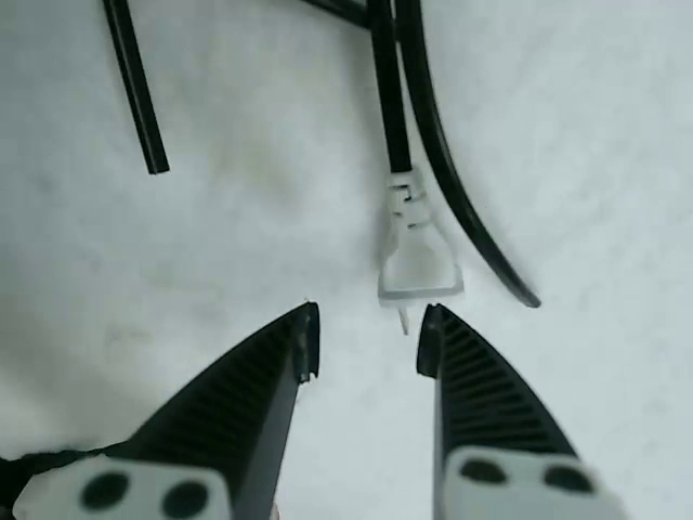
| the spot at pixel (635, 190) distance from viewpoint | 0.13 m. |
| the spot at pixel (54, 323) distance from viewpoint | 0.17 m. |
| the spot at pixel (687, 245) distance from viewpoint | 0.13 m. |
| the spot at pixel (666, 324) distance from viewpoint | 0.15 m. |
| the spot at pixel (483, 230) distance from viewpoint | 0.13 m. |
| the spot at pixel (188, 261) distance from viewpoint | 0.15 m. |
